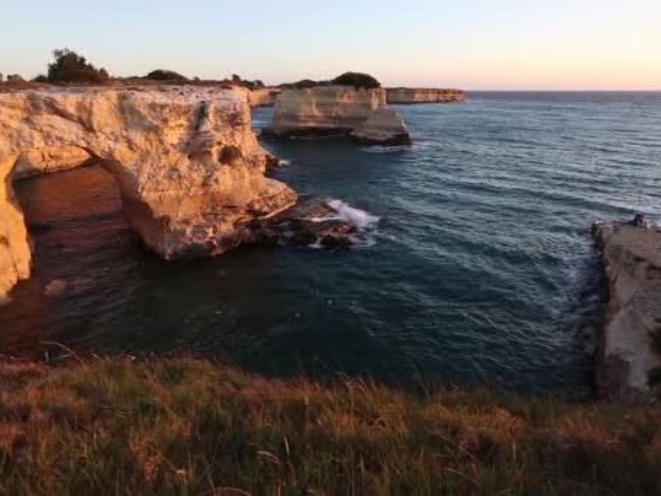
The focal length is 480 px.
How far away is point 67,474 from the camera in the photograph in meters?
4.23

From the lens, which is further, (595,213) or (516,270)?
(595,213)

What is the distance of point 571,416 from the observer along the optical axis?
6458 mm

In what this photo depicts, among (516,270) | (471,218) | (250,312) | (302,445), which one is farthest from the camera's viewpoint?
(471,218)

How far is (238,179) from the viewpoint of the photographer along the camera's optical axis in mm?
26177

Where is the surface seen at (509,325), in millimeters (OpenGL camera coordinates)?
(6599, -2859, -17694)

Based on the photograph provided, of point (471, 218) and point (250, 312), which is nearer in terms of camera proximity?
point (250, 312)

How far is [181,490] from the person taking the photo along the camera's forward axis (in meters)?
3.97

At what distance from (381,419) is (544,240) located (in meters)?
23.7

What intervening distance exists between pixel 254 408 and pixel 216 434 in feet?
2.04

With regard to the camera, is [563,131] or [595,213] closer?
[595,213]

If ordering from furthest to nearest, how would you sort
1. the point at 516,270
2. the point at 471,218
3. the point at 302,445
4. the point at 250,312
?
1. the point at 471,218
2. the point at 516,270
3. the point at 250,312
4. the point at 302,445

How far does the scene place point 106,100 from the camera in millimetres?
20651

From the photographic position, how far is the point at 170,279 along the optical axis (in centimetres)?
2091

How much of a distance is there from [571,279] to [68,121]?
23080mm

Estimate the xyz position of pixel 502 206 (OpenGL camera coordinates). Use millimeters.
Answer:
(11524, 2779, -32194)

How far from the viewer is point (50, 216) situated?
28.3 m

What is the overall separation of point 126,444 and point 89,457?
0.43m

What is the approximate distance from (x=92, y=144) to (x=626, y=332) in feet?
71.5

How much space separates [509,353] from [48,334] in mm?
15686

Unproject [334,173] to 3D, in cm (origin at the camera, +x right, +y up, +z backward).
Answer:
(32, 674, -4289)

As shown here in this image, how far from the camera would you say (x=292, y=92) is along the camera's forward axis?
65.5 meters

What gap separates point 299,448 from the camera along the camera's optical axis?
4.90 metres
